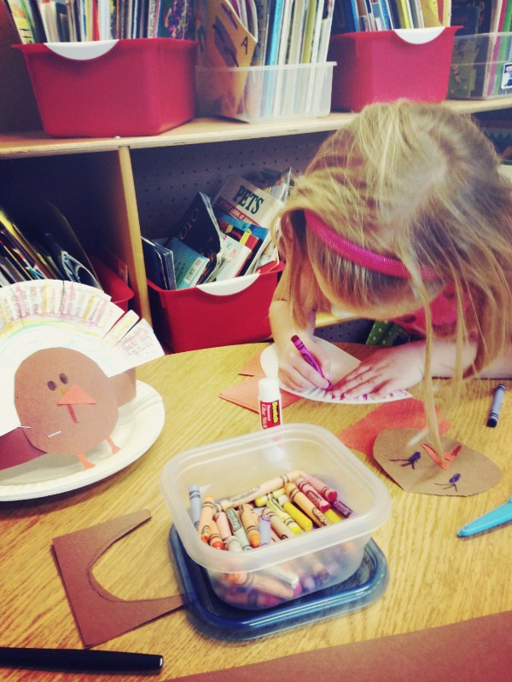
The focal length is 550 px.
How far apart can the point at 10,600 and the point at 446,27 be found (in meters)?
1.60

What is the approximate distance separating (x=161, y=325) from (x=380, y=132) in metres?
0.89

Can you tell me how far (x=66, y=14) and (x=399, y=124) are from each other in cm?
77

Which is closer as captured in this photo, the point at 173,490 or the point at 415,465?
the point at 173,490

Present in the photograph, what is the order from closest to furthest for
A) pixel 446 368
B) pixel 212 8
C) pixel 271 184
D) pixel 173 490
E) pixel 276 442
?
pixel 173 490 → pixel 276 442 → pixel 446 368 → pixel 212 8 → pixel 271 184

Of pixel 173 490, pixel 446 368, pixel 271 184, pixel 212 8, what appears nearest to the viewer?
pixel 173 490

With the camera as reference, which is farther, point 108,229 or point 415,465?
point 108,229

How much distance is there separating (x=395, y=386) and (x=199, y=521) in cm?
45

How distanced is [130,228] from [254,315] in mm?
414

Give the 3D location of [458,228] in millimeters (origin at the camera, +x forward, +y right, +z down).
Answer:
(730, 268, -148)

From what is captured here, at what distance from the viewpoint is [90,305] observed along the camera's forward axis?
2.53 ft

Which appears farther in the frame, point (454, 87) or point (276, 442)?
point (454, 87)

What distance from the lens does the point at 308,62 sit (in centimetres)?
138

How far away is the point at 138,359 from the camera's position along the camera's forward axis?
0.77 meters

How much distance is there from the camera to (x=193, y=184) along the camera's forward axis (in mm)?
1685

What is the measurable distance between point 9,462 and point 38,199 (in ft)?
3.29

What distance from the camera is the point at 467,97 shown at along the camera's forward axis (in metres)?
1.74

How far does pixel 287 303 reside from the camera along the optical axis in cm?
121

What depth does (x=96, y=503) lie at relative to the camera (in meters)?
0.69

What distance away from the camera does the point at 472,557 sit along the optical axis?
23.1 inches

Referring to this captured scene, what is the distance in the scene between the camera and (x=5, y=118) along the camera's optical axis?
4.55ft

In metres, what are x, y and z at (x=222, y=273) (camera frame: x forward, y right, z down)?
(1.47, -0.09, -0.18)

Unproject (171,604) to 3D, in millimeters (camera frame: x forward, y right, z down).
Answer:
(546, -84, 261)
